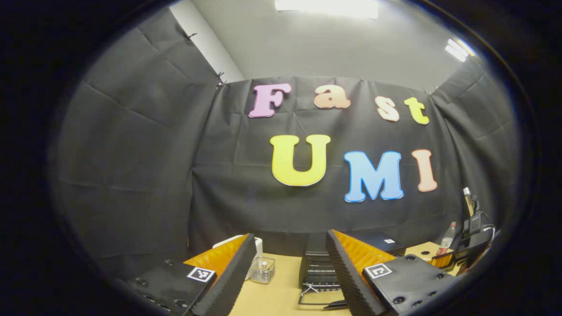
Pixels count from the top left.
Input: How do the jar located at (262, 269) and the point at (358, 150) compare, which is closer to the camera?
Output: the jar located at (262, 269)
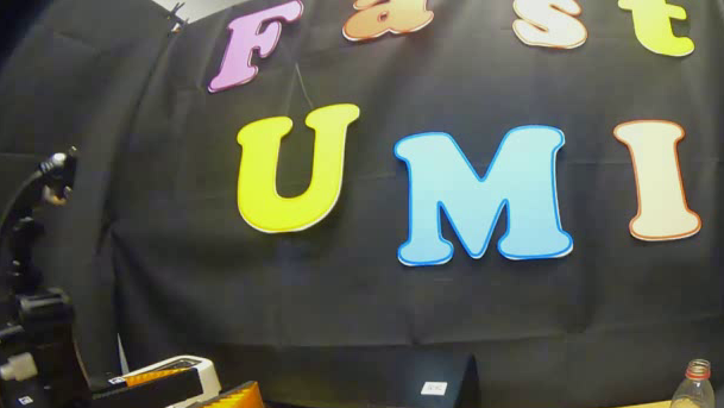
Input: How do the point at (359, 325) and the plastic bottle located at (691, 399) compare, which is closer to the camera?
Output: the plastic bottle located at (691, 399)
